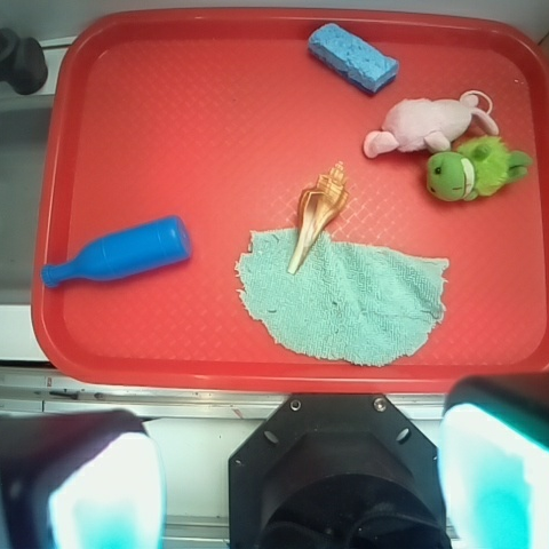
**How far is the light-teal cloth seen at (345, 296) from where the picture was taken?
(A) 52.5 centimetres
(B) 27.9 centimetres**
B

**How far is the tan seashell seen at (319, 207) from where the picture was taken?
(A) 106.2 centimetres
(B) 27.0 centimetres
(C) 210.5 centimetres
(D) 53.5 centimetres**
B

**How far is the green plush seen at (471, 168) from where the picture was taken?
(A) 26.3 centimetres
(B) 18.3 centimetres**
A

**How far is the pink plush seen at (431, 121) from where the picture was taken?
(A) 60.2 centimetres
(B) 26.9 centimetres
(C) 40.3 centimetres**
B

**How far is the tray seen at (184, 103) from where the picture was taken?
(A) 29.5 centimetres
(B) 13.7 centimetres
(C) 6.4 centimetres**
A

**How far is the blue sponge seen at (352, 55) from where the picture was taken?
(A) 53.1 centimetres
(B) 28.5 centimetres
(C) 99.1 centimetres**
B

